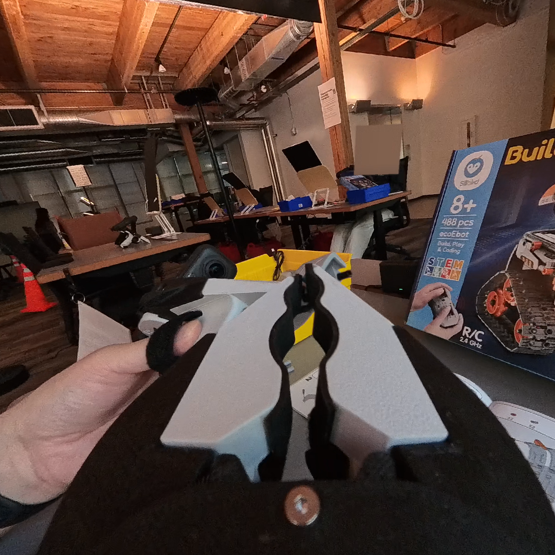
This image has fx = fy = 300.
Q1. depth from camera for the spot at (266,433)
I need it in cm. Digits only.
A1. 6.9

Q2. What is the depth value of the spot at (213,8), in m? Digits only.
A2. 2.763

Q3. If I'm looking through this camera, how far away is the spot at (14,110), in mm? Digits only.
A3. 4956

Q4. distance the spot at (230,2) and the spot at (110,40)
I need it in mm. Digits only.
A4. 2837

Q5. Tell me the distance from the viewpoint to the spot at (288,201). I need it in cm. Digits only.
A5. 292.7

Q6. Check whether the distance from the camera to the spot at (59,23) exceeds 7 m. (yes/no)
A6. no

